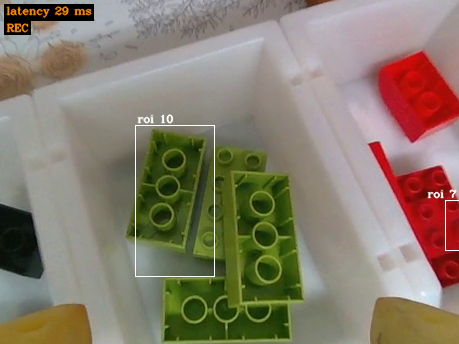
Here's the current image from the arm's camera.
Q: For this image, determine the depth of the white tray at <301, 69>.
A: 19.7 cm
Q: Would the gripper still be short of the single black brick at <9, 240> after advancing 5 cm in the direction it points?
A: yes
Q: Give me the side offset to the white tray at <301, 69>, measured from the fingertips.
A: right by 3.4 cm
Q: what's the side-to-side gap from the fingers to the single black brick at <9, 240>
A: left by 11.5 cm
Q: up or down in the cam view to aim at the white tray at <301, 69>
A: up
